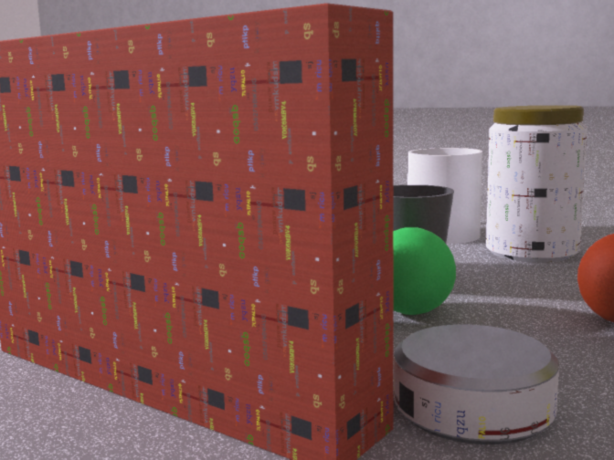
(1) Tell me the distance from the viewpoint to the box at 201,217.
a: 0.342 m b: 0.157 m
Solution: a: 0.342 m
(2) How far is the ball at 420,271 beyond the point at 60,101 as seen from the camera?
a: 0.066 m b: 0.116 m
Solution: b: 0.116 m
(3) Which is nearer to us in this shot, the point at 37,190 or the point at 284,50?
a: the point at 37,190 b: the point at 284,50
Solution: b: the point at 284,50
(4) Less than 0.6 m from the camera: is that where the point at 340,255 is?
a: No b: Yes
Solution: b: Yes
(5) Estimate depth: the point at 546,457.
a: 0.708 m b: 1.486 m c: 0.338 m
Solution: c: 0.338 m
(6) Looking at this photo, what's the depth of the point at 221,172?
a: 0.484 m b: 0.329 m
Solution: b: 0.329 m
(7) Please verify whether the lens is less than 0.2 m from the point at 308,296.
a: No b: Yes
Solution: a: No
